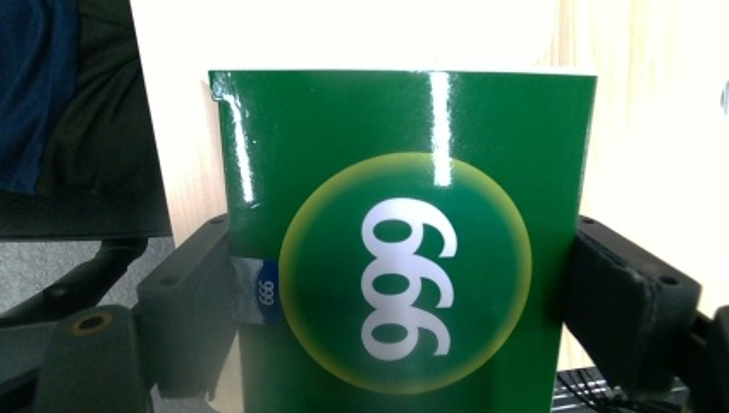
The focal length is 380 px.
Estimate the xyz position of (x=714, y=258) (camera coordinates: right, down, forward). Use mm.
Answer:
(333, 50, 353)

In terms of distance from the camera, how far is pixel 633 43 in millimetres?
313

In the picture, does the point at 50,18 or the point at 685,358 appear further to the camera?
the point at 50,18

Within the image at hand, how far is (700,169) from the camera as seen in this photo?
336mm

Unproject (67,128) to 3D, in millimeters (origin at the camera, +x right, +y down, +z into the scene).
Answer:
(-279, -73, 349)

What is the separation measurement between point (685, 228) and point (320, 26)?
1.230 feet

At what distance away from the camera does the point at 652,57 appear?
316mm

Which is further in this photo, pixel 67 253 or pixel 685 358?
pixel 67 253

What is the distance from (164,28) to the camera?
28.8cm

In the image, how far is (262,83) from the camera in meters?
0.07

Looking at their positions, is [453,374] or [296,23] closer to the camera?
[453,374]

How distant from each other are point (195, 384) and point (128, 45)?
39.8cm

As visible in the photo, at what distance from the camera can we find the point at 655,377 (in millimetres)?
66

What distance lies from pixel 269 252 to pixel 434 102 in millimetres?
45

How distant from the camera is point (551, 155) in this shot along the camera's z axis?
74 millimetres

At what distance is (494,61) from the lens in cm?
30.9

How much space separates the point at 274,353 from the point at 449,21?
0.977 feet

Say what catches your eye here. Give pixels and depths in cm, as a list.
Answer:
- box [404, 214]: 7.5 cm
